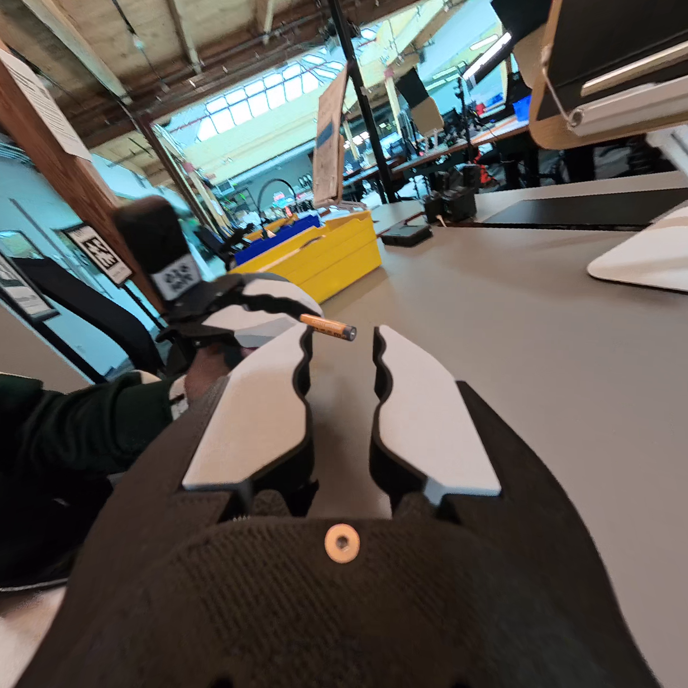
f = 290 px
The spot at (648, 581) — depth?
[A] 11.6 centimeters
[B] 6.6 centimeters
A

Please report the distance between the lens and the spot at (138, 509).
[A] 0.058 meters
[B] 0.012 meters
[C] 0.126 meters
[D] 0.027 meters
A

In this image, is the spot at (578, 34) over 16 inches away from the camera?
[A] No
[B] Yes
A

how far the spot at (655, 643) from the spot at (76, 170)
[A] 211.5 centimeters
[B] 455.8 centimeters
A

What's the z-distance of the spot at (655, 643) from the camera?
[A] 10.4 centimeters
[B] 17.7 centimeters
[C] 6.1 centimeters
A

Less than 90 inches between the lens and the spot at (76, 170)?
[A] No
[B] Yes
B

